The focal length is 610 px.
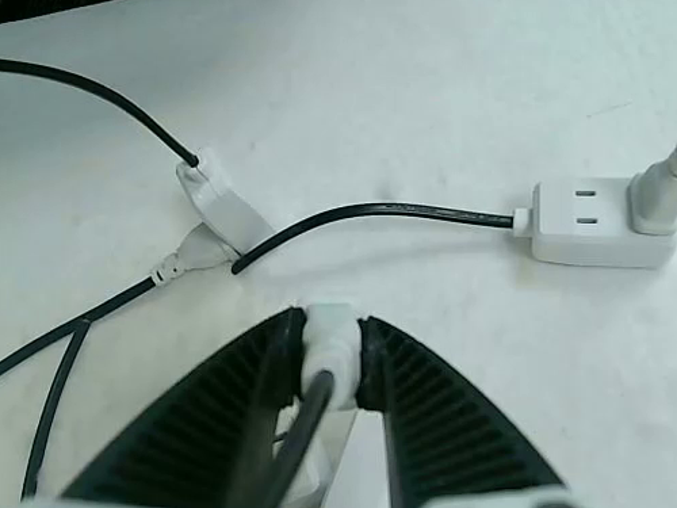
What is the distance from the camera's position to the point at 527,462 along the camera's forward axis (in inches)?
3.61

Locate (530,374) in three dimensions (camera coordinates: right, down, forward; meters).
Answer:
(0.068, 0.043, 0.220)

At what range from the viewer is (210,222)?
25.7cm

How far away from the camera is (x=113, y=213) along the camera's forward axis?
0.991 ft

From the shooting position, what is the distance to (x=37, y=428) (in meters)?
0.26

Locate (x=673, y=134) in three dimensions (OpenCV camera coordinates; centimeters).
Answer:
(13.8, -4.9, 25.5)

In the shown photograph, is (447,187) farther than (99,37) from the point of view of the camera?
No

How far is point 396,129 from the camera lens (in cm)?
28.7

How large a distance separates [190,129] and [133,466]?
0.827ft

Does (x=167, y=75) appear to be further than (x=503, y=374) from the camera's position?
Yes

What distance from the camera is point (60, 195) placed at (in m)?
0.32

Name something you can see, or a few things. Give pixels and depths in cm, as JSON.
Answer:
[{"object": "corded plug", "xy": [661, 190], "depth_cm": 20.7}]

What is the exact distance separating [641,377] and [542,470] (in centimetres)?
14.3

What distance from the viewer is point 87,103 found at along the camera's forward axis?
0.35 metres

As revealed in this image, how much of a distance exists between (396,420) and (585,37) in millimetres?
249

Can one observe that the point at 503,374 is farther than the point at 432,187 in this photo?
No

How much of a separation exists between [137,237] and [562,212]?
7.45 inches

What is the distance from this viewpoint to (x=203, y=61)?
0.34 m
